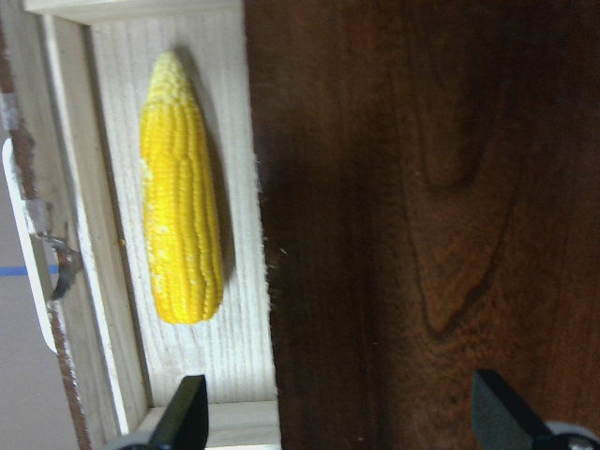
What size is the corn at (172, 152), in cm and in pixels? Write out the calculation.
Actual size: about 18.2 cm
Opposite edges: (162, 55), (191, 322)
Size in the image = sqrt((191 - 162)^2 + (322 - 55)^2) = 269 px
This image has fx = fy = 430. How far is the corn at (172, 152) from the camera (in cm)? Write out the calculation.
Depth = focal length * actual size / size in the image = 430 * 18.2 / 269 = 29.1 cm
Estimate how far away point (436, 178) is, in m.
0.23
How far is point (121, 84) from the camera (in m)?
0.30
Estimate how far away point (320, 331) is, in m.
0.25
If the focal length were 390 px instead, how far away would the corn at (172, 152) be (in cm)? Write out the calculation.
Depth = focal length * actual size / size in the image = 390 * 18.2 / 269 = 26.4 cm
